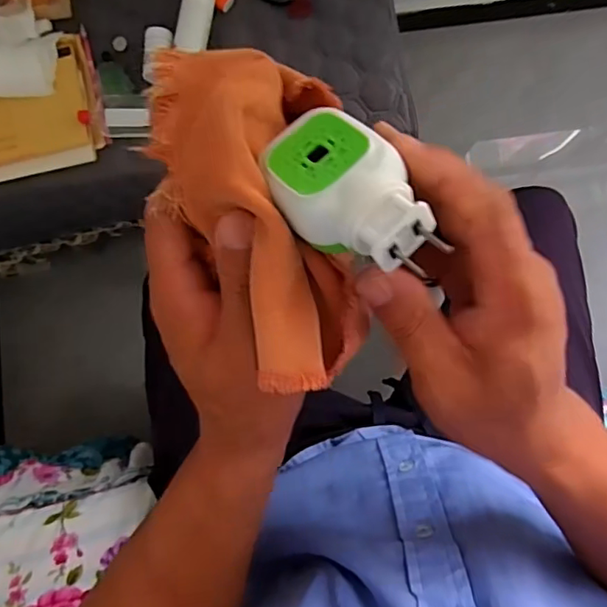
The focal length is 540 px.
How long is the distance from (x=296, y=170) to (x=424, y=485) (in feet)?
0.860

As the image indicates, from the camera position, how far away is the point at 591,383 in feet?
1.859

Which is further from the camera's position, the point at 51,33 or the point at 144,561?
the point at 51,33

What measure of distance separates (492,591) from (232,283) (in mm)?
200

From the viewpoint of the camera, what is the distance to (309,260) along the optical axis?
0.240m

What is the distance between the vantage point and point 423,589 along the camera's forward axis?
0.938 ft

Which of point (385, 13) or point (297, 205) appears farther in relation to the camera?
point (385, 13)

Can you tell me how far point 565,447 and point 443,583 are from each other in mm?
100

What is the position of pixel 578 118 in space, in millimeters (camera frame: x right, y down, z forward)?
(651, -437, 1243)

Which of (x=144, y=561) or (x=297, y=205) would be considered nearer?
(x=297, y=205)

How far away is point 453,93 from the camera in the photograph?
1.269 meters

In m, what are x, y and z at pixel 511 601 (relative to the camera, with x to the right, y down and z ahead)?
(0.101, 0.143, 0.271)

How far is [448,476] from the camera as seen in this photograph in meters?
0.398

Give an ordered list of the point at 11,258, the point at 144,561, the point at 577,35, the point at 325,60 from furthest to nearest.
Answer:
1. the point at 577,35
2. the point at 11,258
3. the point at 325,60
4. the point at 144,561

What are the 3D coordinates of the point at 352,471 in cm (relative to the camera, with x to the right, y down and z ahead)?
(3.9, 13.3, 44.2)

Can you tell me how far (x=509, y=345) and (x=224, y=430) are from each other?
0.437 ft

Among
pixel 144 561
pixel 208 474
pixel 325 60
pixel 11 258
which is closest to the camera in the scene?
pixel 208 474

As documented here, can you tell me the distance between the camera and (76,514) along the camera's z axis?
0.638 m

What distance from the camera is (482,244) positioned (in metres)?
0.213

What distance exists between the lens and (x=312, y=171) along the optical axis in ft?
0.700

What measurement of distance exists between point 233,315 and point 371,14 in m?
0.566

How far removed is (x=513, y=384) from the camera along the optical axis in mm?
221

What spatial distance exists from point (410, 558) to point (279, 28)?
60.6cm
